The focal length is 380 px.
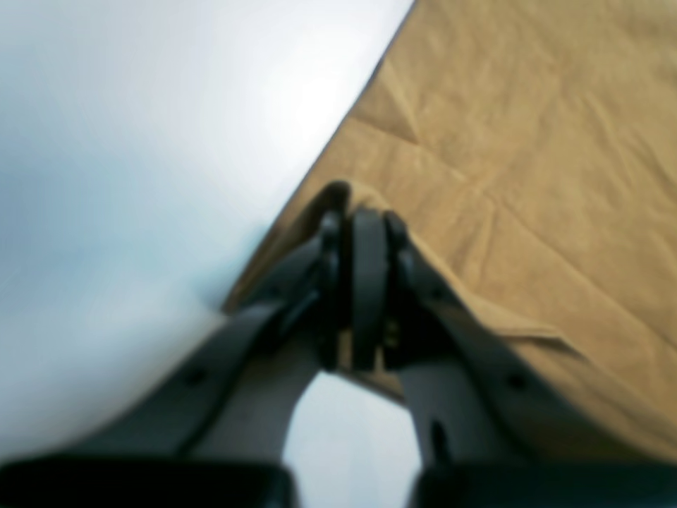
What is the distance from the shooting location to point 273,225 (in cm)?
15.5

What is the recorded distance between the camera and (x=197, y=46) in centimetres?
14.6

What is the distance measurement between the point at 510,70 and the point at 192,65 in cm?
15.7

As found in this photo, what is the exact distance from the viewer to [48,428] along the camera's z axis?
0.133m

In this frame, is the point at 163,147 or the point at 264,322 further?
the point at 163,147

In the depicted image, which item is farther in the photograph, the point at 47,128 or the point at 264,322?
the point at 47,128

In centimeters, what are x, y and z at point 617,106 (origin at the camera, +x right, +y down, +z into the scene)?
(16.7, -8.8, 22.1)

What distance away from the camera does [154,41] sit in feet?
0.464

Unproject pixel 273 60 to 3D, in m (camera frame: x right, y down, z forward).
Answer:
(-0.026, -0.077, 0.154)

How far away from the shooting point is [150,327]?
142 millimetres

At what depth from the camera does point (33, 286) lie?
0.433ft

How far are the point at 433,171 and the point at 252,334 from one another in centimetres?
13.2

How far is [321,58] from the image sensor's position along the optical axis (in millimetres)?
160

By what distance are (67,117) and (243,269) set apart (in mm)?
79

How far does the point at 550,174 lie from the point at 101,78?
0.692ft

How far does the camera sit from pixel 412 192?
0.173 m

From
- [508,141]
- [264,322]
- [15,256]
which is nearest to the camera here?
[264,322]

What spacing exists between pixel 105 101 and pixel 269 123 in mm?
56

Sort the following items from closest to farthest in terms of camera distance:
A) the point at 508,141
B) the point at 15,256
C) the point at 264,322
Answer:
the point at 264,322
the point at 15,256
the point at 508,141

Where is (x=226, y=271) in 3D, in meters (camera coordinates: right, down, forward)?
(-0.043, 0.007, 0.150)

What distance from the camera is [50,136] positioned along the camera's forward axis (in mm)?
133

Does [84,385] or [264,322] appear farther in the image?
[84,385]

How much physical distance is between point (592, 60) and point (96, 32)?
0.822 ft
